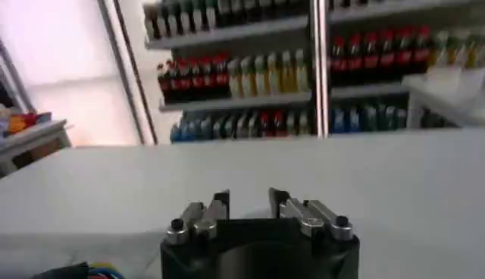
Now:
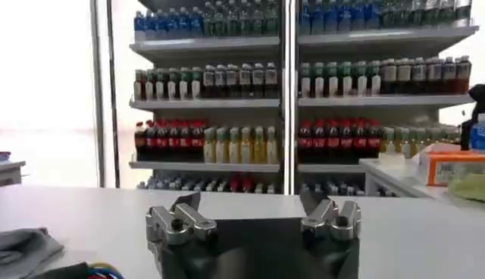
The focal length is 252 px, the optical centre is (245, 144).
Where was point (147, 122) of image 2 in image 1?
[167, 63]
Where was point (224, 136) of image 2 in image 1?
[249, 68]
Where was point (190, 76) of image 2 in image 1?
[203, 3]
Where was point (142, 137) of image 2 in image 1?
[166, 80]
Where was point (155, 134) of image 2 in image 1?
[178, 75]
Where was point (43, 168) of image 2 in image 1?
[83, 120]
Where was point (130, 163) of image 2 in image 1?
[159, 108]
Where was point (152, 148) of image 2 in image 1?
[178, 90]
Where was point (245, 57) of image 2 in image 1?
out of view
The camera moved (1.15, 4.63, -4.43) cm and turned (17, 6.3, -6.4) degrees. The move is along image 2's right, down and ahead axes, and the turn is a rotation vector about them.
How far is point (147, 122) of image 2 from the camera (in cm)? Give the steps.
Match in image 1: (167, 63)
Lens distortion: small
Without the rotation = (167, 63) rotated by (-17, -6.3, 6.4) degrees = (146, 129)
Shift in y = 129 - 122 = 7 px, too small to triangulate
Estimated depth ≈ 160.6 cm
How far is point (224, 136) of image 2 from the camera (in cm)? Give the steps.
Match in image 1: (249, 68)
Lens distortion: small
Without the rotation = (249, 68) rotated by (-17, -6.3, 6.4) degrees = (226, 144)
Shift in y = 144 - 136 = 8 px, too small to triangulate
Estimated depth ≈ 144.2 cm
